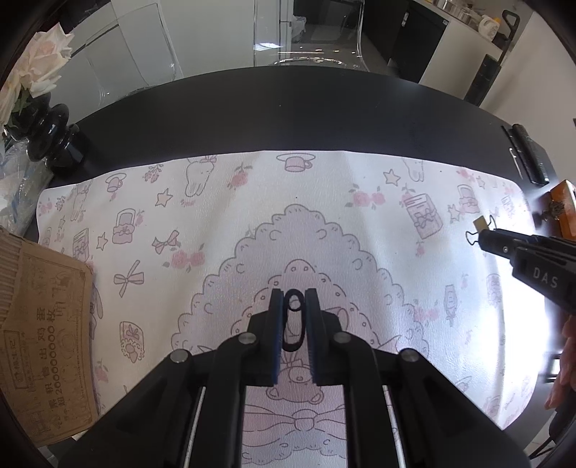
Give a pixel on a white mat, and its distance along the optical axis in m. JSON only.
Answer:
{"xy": [252, 216], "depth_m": 0.179}

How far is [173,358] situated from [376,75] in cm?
38.7

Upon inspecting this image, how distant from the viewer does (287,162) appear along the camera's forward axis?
196 millimetres

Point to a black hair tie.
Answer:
(293, 320)

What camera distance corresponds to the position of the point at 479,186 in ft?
0.671

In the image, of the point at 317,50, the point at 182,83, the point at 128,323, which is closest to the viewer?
the point at 128,323

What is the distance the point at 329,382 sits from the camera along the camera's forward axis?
0.063 m

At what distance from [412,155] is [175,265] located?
0.261 metres

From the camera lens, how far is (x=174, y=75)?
94.2 centimetres

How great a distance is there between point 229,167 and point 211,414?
19.2 cm

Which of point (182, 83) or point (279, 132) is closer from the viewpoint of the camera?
point (279, 132)

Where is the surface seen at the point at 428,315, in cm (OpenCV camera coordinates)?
(11.9, 6.9, 16.0)

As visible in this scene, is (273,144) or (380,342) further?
(273,144)

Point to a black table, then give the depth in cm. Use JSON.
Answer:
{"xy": [288, 115], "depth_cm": 21.4}

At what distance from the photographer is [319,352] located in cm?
7.0

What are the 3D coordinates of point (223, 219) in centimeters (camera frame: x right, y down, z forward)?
(-5.9, -1.5, 17.8)

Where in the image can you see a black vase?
(50,137)

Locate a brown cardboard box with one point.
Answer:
[47, 324]

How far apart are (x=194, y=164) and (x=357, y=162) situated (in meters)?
0.160

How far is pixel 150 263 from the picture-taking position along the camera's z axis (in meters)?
0.164

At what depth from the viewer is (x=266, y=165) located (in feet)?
0.636

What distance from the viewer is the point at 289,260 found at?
0.559ft
